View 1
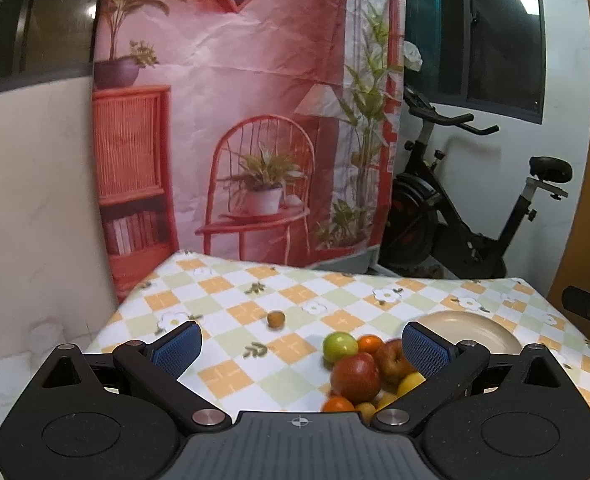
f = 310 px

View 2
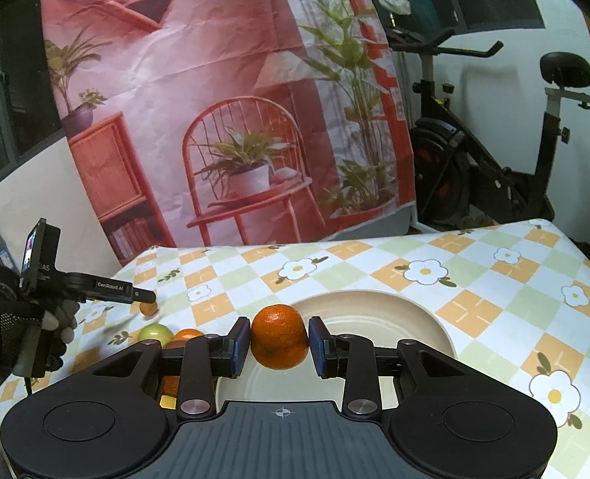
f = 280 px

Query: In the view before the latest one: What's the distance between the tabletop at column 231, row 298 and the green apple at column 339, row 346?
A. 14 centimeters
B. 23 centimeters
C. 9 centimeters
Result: B. 23 centimeters
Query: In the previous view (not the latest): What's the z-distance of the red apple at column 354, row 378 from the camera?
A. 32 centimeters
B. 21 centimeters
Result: A. 32 centimeters
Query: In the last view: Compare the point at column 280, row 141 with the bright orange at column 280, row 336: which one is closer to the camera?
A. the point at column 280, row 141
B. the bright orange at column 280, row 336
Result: B. the bright orange at column 280, row 336
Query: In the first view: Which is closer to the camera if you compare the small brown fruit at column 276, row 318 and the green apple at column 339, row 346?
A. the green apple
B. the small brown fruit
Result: A. the green apple
